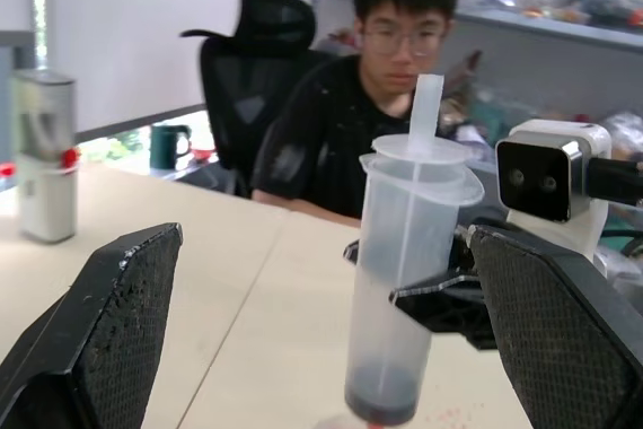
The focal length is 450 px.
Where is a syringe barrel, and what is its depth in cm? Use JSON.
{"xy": [406, 261], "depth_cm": 19.6}
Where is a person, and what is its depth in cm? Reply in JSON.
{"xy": [372, 102], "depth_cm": 88.0}
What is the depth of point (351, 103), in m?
0.88
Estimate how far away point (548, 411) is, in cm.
7.2
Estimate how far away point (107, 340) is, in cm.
6.5
